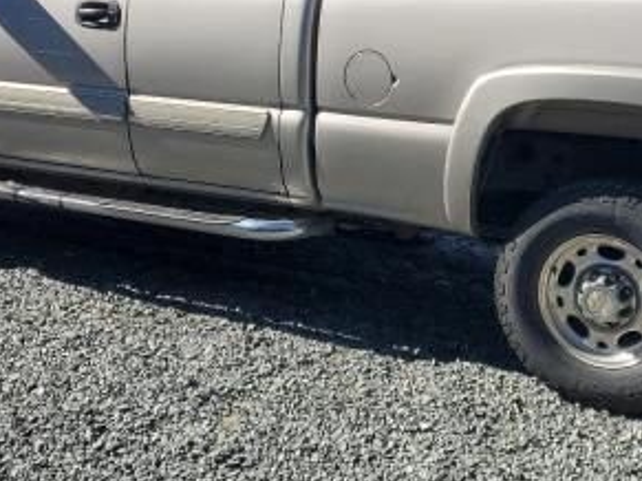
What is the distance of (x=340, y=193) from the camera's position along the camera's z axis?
4.15 metres

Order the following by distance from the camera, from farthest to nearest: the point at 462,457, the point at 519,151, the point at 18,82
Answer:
the point at 18,82, the point at 519,151, the point at 462,457

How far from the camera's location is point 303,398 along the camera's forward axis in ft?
12.7

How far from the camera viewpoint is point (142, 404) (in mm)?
3837

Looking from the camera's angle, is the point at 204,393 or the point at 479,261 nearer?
the point at 204,393

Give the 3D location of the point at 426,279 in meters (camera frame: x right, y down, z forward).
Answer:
(0.51, 0.18, 5.14)

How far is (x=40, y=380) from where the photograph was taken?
159 inches

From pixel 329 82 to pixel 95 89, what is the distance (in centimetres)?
114

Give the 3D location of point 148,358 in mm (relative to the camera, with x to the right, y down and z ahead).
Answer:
(-642, 438, 4218)

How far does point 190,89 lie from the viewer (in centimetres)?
432

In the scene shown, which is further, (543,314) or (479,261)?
(479,261)

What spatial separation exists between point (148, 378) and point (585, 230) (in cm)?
166

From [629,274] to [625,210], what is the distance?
0.24 metres

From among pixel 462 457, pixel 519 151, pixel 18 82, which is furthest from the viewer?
pixel 18 82

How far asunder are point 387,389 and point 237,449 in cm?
66

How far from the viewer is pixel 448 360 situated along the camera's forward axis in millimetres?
4191

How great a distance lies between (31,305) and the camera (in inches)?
188

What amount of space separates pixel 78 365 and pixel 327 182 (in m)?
1.14

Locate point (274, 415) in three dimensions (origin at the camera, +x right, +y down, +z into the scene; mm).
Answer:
(-150, 586, 3737)

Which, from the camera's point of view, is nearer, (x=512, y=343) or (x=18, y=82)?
(x=512, y=343)

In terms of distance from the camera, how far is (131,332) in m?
4.47

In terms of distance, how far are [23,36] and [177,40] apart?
2.77ft

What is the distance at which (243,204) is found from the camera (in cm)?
459
